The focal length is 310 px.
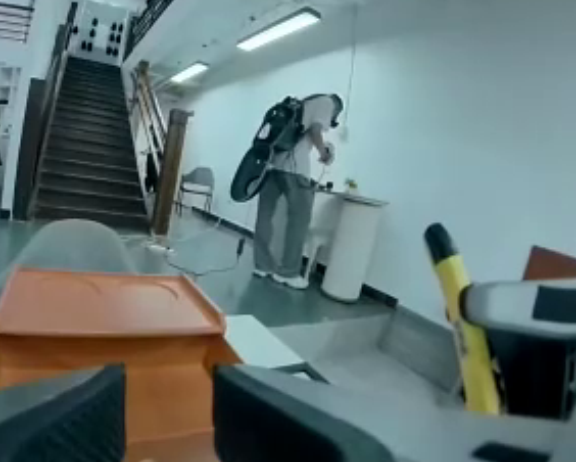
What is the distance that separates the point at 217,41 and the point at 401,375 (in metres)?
4.246

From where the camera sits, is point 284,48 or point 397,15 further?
point 284,48

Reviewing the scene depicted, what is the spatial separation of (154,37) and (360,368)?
15.516 ft

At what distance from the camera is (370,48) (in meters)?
2.711

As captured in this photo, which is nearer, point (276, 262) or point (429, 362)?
point (429, 362)

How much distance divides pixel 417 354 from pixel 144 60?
5.258 metres

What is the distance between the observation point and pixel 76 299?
0.279 meters

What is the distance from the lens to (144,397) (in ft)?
0.879

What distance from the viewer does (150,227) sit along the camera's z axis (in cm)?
296.6

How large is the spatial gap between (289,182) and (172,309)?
6.867 ft

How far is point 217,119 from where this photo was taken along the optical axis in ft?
15.019

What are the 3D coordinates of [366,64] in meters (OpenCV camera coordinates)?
(0.798, -1.491, 2.760)

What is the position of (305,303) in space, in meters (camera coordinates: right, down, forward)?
(0.132, 0.506, 2.232)

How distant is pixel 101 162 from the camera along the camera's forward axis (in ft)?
10.764

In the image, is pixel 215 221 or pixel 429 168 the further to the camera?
pixel 215 221

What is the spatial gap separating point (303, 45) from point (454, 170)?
217.1cm

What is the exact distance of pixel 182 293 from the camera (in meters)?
0.397

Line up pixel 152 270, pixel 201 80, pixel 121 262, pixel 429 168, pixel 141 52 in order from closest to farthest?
pixel 121 262 < pixel 152 270 < pixel 429 168 < pixel 141 52 < pixel 201 80

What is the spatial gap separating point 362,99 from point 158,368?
295.9cm

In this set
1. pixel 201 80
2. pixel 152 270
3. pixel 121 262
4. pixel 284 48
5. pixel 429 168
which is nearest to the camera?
pixel 121 262

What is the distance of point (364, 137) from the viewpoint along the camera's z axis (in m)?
2.818

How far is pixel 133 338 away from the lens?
0.917ft

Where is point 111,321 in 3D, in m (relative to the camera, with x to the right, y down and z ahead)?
(-0.172, 0.097, 0.271)
